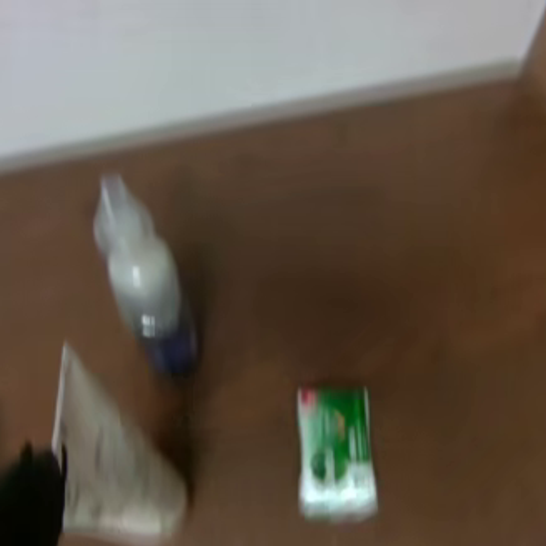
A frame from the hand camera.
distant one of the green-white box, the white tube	The green-white box.
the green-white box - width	5 cm.
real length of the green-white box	10 cm.
